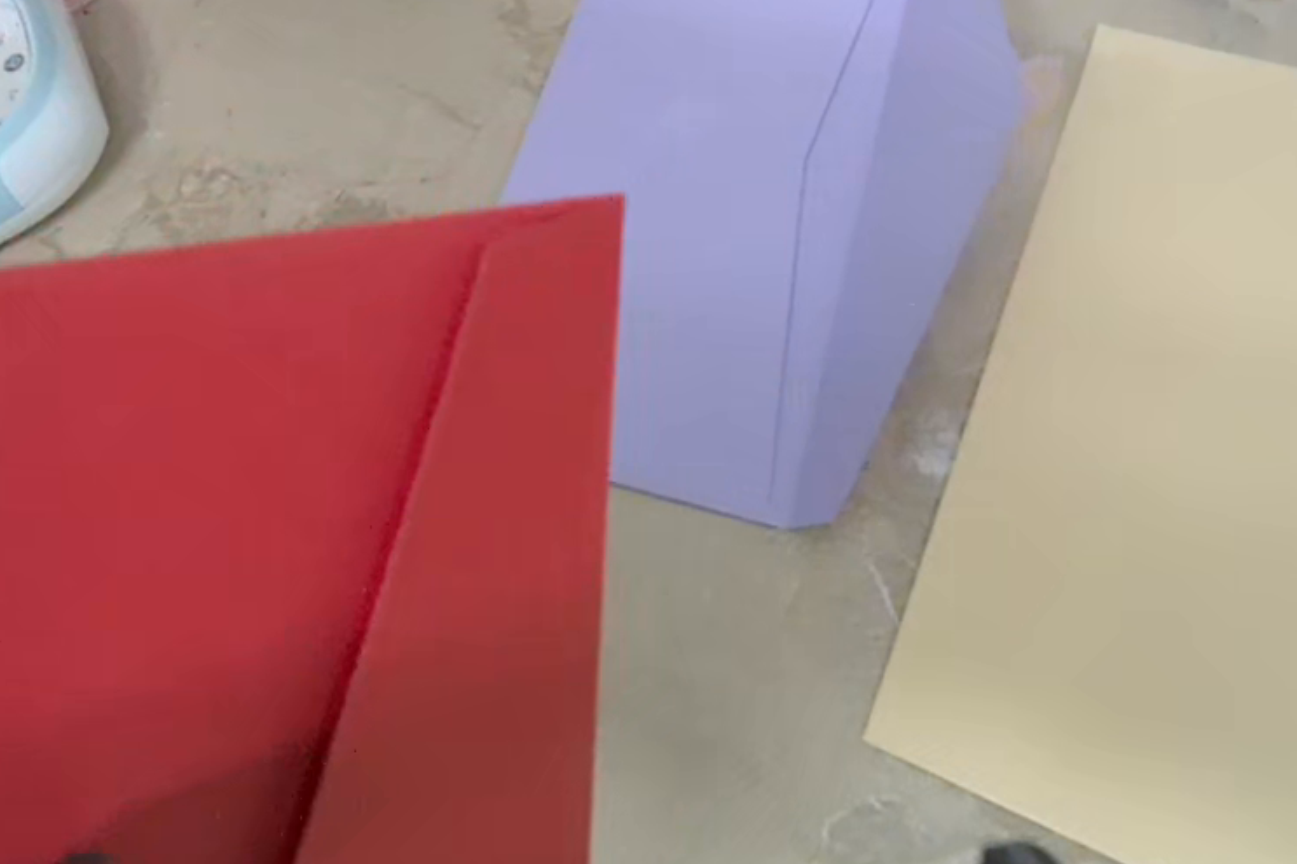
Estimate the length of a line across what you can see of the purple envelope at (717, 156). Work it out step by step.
Real size: about 14.4 cm
Opposite edges: (545, 87), (960, 253)
Apparent size = sqrt((960 - 545)^2 + (253 - 87)^2) = 447 px
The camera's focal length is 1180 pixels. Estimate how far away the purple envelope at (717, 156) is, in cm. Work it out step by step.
Distance = focal length * real size / apparent size = 1180 * 14.4 / 447 = 38.0 cm
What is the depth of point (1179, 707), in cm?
27.4
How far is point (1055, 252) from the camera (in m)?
0.337
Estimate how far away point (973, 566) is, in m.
0.299
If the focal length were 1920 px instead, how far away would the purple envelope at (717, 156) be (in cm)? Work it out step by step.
Distance = focal length * real size / apparent size = 1920 * 14.4 / 447 = 61.9 cm
